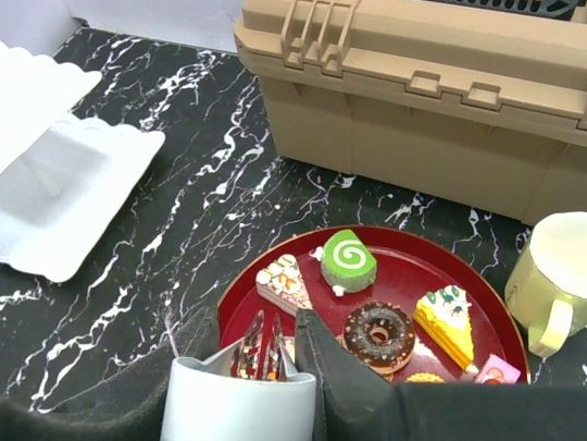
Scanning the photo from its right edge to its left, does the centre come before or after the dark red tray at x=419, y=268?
after
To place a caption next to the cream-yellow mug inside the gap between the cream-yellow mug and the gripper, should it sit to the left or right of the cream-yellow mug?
left
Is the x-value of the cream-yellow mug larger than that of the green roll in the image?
yes
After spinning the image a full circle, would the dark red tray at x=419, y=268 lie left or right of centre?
right
